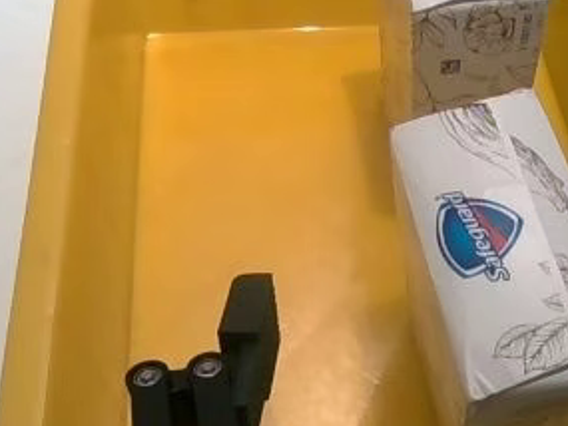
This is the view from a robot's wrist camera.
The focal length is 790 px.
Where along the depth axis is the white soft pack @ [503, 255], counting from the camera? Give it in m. 0.143 m
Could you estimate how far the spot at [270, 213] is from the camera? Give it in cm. 28.3 cm
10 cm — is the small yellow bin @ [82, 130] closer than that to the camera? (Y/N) N
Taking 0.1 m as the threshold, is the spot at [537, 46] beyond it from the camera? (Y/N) Y
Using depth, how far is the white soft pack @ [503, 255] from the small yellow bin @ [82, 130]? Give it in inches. 5.3 in
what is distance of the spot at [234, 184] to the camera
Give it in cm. 29.1 cm
